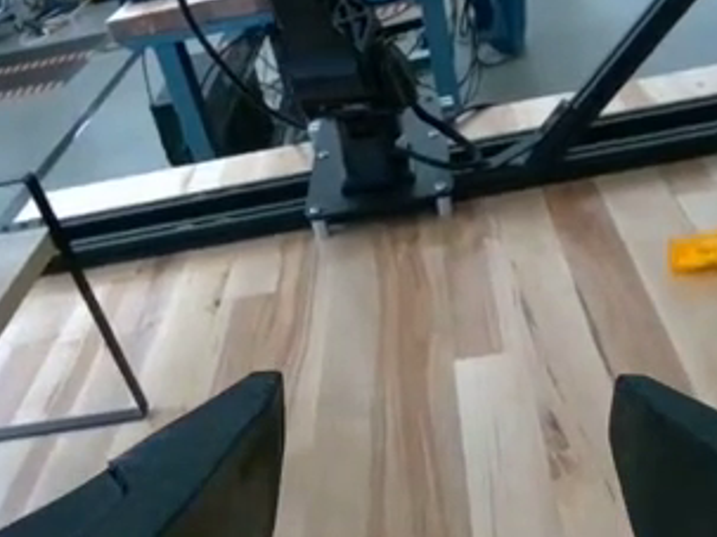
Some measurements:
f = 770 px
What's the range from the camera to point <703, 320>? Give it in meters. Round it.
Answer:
0.46
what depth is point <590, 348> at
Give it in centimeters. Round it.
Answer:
46
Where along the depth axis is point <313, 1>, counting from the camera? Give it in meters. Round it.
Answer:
0.54
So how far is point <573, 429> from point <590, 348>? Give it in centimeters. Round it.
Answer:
7
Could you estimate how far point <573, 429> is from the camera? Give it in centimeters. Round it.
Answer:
41
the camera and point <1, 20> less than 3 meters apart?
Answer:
No
